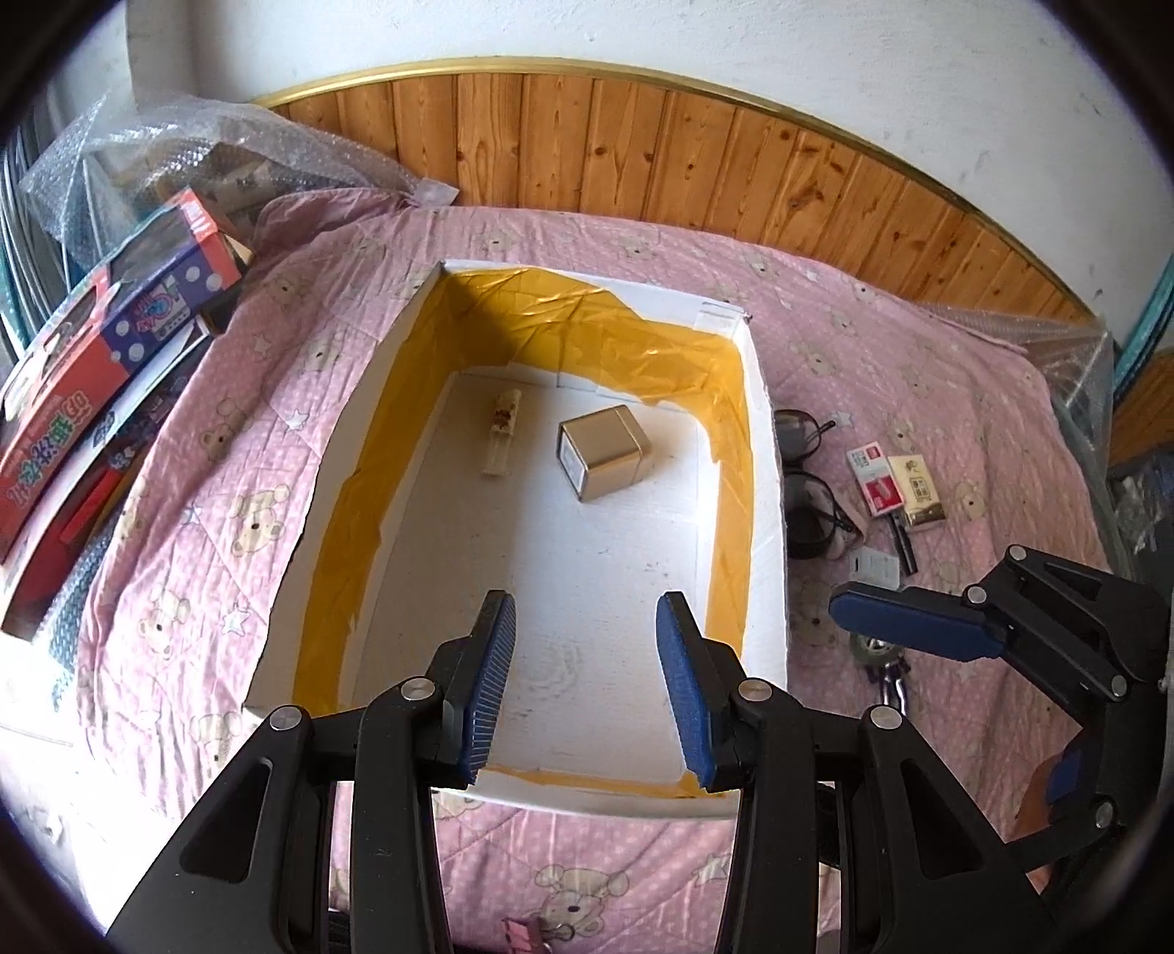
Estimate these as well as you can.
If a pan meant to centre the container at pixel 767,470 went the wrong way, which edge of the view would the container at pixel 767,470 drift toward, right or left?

Right

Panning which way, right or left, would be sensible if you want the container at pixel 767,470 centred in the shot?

Right

